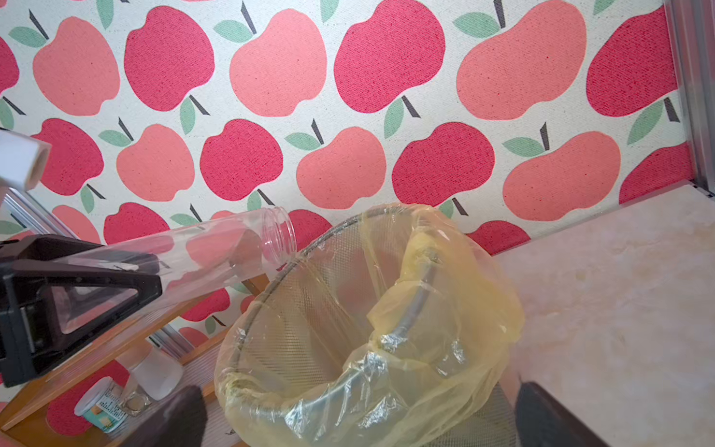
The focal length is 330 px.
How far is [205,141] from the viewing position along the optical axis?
643mm

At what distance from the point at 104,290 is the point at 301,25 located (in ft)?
1.556

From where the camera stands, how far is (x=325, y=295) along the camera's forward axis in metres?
0.428

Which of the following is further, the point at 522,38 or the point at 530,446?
the point at 522,38

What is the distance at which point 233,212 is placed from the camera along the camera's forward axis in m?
0.709

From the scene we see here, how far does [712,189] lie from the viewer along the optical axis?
19.53 inches

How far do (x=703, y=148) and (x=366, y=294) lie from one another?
0.568 m

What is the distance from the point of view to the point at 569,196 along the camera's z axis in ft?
1.954

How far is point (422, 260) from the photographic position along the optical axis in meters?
0.251

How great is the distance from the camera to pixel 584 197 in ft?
1.942

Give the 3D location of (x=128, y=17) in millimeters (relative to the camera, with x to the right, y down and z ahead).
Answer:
(-399, -335, 558)

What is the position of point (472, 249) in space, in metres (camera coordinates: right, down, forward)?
(0.107, 0.022, 0.301)

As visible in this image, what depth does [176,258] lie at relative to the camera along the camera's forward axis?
0.246m

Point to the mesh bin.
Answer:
(272, 291)

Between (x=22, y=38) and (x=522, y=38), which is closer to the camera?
(x=522, y=38)

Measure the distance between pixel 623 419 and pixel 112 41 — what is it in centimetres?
90.7

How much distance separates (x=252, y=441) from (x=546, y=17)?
613 mm
